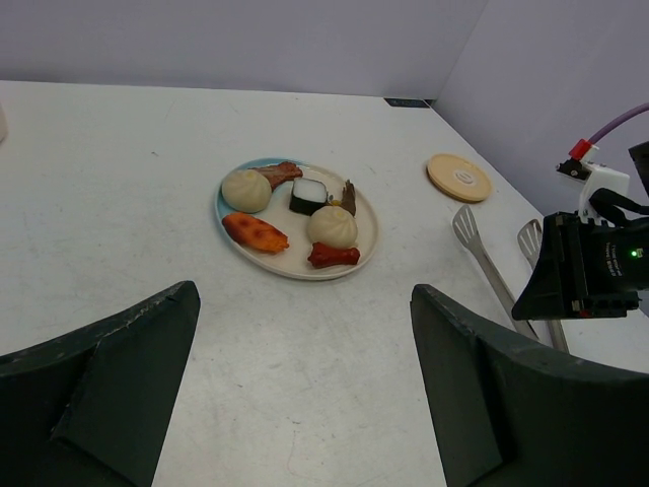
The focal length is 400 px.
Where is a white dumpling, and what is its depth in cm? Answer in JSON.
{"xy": [246, 190], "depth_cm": 45.8}
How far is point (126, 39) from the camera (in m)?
0.559
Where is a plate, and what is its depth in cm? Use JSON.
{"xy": [289, 264], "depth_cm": 44.4}
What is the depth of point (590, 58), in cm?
62.5
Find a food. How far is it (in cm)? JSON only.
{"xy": [248, 230], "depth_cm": 43.1}
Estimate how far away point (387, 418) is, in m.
0.360
